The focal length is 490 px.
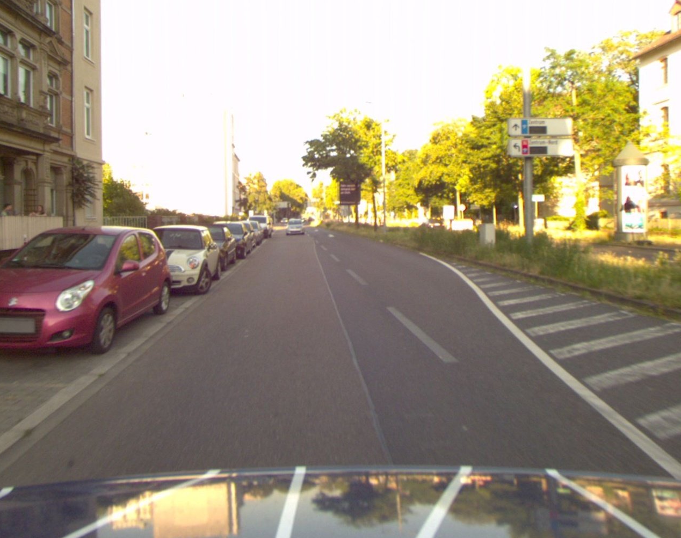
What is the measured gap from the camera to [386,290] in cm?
1090

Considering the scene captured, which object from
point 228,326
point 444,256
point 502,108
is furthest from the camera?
point 502,108

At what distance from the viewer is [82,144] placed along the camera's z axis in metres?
20.8

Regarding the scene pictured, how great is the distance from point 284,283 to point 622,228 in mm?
22023

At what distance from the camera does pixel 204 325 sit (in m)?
7.79

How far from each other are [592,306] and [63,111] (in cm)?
2051

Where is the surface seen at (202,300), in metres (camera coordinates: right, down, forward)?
(-2.93, 0.65, 10.05)

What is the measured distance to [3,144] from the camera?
13629mm

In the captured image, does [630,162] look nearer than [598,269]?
No

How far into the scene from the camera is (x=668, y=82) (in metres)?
36.3

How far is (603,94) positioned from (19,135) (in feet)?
95.8

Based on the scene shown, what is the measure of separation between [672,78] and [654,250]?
19754mm

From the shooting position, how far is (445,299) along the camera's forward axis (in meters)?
9.63

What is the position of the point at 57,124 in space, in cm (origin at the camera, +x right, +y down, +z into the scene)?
(-1182, -596, 1889)

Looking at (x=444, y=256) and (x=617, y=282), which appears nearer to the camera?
(x=617, y=282)

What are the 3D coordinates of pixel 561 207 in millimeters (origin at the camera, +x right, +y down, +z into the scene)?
(23278, -6770, 54165)

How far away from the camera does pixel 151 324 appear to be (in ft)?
25.7

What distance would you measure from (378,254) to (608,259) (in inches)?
355

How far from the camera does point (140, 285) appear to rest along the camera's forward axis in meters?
6.68

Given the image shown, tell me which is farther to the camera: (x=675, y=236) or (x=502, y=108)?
(x=502, y=108)

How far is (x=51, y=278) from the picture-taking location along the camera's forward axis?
18.1 feet

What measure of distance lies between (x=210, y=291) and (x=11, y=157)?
34.5 ft

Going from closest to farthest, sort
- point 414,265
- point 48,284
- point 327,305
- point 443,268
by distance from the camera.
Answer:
point 48,284 < point 327,305 < point 443,268 < point 414,265
